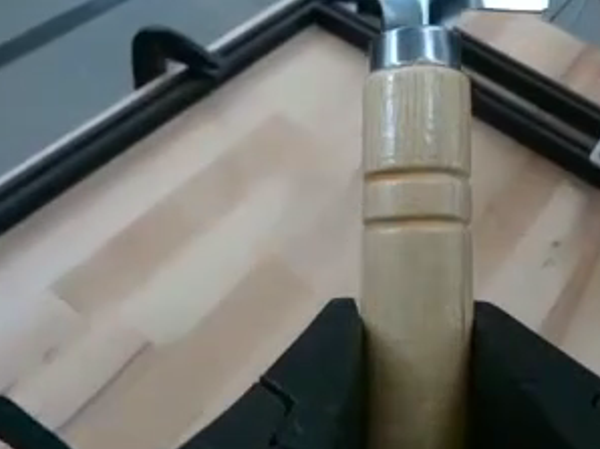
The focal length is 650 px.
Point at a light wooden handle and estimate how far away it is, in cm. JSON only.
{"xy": [417, 276], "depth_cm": 9.4}
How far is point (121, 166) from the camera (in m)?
0.477
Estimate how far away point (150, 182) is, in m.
0.472
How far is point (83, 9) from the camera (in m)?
2.009
